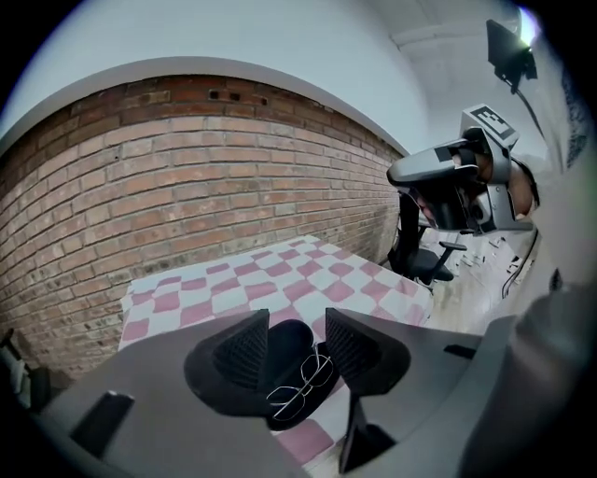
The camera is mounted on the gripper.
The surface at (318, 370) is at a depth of 17.5 cm.
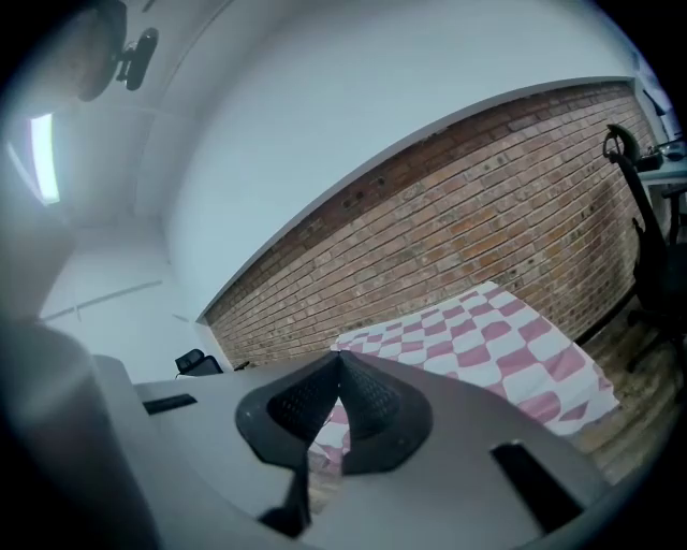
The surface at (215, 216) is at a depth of 96.4 cm.
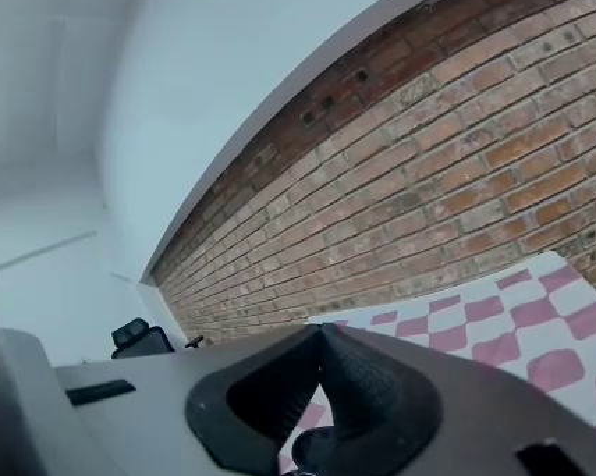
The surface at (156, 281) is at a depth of 198.0 cm.
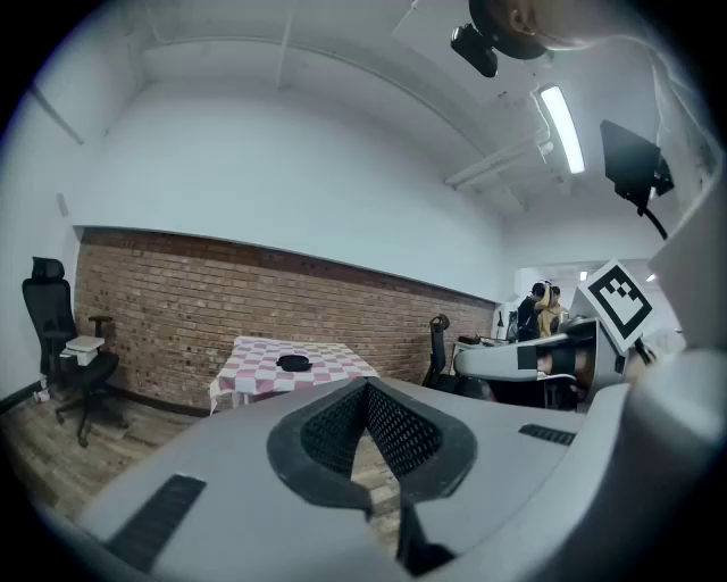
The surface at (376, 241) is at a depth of 143.2 cm.
